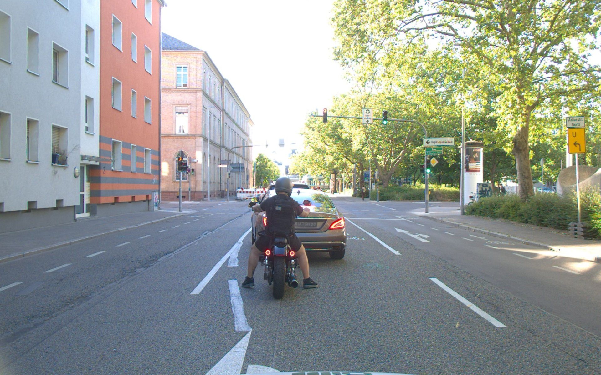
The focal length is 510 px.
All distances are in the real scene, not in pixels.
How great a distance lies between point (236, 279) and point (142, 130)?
2151 centimetres

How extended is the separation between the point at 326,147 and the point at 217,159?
23641mm

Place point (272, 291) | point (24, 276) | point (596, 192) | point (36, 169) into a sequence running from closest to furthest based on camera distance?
point (272, 291) → point (24, 276) → point (36, 169) → point (596, 192)

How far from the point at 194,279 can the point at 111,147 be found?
1659 cm

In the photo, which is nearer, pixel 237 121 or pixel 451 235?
pixel 451 235

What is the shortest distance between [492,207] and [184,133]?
1289 inches

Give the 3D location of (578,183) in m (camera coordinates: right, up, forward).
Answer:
(9.66, 0.04, 17.86)

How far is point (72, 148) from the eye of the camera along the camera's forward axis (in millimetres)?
18960

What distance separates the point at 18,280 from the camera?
27.7 feet

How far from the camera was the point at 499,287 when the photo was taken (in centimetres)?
786

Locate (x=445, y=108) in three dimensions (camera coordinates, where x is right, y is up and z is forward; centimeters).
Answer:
(1422, 734, 5123)

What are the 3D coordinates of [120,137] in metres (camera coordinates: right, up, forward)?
(-8.84, 2.12, 24.14)

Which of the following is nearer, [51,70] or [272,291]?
[272,291]

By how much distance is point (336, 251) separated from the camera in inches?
412

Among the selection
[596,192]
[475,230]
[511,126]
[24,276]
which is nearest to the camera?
[24,276]

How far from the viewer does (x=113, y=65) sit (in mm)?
23289

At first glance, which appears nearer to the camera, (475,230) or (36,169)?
(36,169)

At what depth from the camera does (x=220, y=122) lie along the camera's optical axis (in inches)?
2372

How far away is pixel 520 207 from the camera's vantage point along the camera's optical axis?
67.1ft

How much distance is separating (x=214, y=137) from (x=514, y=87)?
136 ft

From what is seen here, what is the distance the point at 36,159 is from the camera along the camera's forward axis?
16528 millimetres

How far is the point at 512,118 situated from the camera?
70.4 feet

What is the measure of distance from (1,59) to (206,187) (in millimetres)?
36166
